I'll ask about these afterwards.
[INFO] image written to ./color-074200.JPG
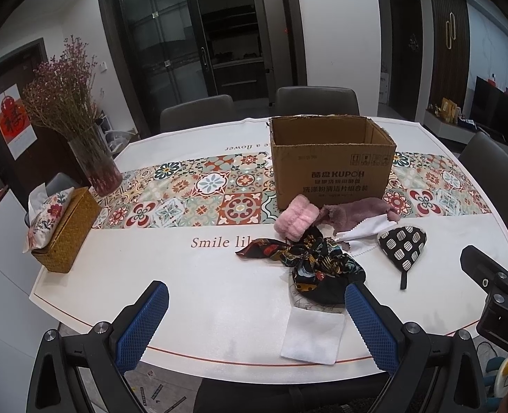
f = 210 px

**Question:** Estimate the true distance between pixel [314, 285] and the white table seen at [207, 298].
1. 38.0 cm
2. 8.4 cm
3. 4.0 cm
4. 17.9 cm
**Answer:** 4.

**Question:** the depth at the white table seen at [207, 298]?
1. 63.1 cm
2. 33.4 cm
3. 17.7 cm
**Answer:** 2.

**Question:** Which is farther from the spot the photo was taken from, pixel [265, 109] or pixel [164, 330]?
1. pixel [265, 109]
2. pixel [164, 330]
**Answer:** 1.

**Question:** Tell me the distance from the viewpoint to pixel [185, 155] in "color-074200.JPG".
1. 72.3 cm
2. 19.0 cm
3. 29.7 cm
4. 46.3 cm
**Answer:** 1.

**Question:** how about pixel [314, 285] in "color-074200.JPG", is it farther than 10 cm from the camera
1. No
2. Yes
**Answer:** 2.

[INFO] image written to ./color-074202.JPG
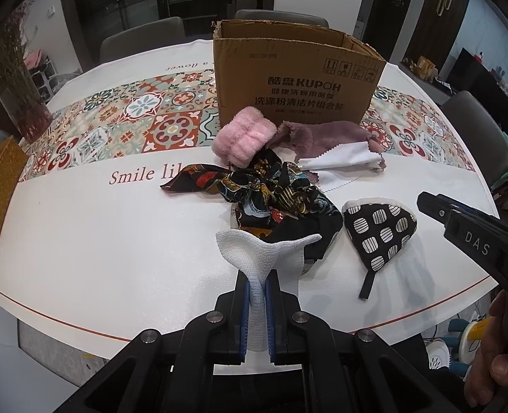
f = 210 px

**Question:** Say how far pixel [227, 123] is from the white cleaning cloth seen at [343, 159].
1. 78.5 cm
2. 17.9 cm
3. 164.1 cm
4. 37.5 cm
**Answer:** 2.

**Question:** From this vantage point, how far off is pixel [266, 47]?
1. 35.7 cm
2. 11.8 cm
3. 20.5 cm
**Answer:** 3.

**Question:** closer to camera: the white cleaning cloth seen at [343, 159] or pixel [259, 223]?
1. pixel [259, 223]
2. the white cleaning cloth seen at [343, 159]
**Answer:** 1.

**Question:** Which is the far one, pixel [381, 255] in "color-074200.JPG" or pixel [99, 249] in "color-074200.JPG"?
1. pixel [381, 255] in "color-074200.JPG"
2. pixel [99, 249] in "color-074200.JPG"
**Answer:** 2.

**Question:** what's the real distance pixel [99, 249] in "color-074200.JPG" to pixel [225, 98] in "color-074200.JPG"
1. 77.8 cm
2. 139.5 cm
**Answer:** 1.

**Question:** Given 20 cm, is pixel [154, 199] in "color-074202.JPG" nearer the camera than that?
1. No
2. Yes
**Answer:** 1.

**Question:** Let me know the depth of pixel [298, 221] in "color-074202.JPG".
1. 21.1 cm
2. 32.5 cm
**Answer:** 1.

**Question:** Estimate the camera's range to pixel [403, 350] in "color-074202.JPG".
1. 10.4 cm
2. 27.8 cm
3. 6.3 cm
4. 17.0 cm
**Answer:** 4.

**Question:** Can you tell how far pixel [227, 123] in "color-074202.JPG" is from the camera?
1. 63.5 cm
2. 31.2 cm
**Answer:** 2.

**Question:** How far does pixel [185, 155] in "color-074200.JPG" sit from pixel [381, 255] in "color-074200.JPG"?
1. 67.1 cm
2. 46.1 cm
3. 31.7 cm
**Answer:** 1.

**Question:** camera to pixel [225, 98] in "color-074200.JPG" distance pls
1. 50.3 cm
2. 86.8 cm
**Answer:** 2.

